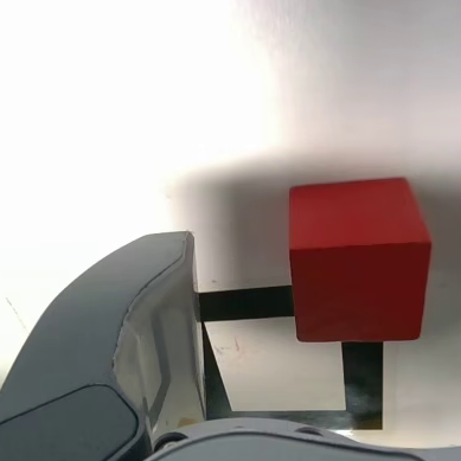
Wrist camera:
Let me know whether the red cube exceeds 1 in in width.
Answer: Yes
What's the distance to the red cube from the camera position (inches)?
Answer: 5.1 in
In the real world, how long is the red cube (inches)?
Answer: 2.1 in
